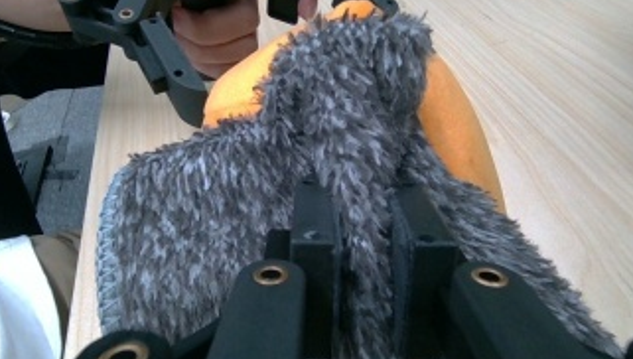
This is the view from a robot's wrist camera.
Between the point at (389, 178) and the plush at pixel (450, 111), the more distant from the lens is the plush at pixel (450, 111).
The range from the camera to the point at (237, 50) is 239 millimetres.
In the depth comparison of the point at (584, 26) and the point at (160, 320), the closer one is the point at (160, 320).
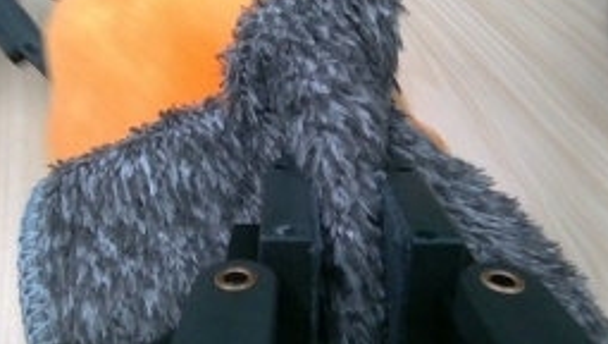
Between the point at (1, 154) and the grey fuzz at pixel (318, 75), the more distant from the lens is the point at (1, 154).
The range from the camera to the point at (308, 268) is 72 millimetres.
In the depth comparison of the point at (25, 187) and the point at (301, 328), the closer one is the point at (301, 328).
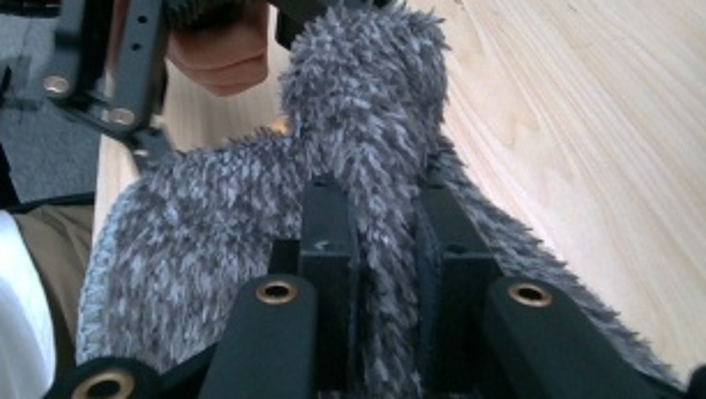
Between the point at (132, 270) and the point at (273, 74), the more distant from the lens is the point at (273, 74).
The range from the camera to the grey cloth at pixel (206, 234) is 92 millimetres.
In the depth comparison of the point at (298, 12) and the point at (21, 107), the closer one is the point at (298, 12).
